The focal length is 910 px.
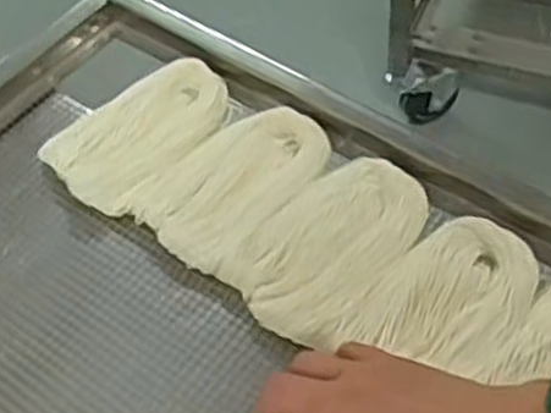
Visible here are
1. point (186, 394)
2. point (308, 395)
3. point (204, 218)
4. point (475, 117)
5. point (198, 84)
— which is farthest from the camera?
point (475, 117)

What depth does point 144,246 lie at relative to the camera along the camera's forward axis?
1.968ft

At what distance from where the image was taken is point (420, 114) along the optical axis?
1523 mm

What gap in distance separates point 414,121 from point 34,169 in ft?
3.259

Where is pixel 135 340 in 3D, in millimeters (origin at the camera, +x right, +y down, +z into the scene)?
(-87, 83, 563)

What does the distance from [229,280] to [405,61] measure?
947mm

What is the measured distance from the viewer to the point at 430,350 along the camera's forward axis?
53.8 centimetres

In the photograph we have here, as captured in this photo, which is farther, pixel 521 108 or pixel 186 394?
pixel 521 108

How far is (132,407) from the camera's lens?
0.536 m

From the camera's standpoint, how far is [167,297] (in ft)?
1.892

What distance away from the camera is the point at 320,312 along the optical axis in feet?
1.802

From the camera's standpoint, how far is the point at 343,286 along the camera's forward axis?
1.845 ft

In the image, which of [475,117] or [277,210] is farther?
[475,117]

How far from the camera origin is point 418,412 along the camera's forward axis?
43.9 cm

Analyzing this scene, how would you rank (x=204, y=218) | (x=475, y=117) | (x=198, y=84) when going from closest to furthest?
(x=204, y=218)
(x=198, y=84)
(x=475, y=117)

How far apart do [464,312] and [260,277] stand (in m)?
0.126

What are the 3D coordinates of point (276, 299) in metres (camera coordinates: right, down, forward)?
(0.001, 0.057, 0.556)

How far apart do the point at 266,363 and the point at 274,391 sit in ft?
0.188

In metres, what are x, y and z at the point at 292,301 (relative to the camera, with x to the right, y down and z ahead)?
(0.010, 0.058, 0.555)

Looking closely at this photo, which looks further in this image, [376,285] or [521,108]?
[521,108]

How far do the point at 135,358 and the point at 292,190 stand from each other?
0.153 m

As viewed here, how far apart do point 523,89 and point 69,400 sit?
47.92 inches

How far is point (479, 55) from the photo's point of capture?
144.5cm
